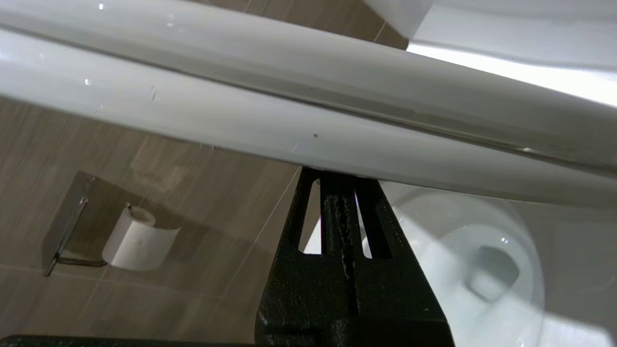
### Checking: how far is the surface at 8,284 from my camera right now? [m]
0.681 meters

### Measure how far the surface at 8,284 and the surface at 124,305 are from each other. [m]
0.226 meters

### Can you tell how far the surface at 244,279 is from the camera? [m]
0.952 meters

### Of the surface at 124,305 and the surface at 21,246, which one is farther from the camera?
the surface at 124,305

